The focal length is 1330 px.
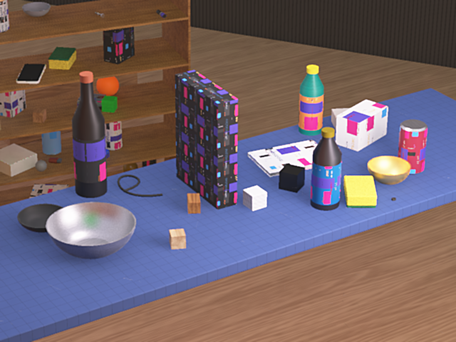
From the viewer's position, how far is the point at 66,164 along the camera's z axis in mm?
4622

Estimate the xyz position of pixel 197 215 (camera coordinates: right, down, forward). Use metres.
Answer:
(-0.070, 0.102, 3.056)

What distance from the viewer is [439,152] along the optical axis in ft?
11.026

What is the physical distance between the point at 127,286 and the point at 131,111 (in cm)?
189.9

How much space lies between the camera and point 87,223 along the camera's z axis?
9.746 ft

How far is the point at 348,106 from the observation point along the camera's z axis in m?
5.514

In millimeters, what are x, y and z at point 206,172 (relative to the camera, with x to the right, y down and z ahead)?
(-51, 4, 3085)

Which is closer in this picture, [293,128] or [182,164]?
[182,164]

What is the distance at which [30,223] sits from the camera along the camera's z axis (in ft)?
9.871

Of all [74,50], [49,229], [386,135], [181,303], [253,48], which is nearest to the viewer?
[49,229]

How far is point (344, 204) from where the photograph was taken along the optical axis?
3.107m

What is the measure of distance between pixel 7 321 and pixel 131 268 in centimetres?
31.2

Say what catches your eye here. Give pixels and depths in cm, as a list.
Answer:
- cube [177, 239]: 290.8 cm
- bowl [91, 229]: 296.7 cm

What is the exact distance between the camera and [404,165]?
3.228 meters

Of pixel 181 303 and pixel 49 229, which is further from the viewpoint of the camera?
pixel 181 303

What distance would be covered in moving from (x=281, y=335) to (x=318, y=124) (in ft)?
2.763

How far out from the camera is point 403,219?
465.1cm

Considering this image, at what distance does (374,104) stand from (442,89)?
2325 mm
